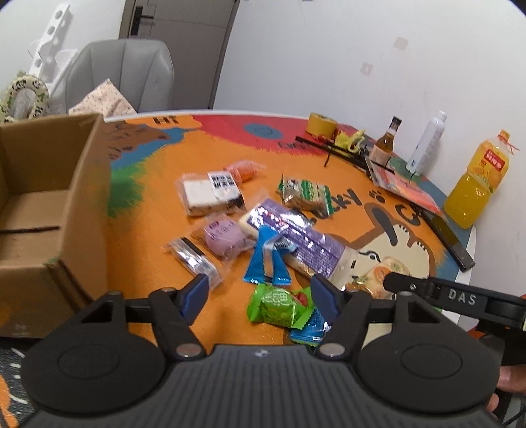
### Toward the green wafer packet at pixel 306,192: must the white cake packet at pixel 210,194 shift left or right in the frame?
Right

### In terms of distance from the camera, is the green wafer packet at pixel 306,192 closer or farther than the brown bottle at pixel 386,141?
Closer

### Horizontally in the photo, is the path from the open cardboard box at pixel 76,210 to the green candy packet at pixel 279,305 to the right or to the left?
Right

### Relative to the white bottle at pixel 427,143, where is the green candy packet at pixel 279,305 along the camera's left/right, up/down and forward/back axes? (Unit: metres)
Left: 0.500 m, down: 0.303 m, back: 0.414 m

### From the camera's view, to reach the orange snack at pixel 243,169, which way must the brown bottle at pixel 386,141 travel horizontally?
Left

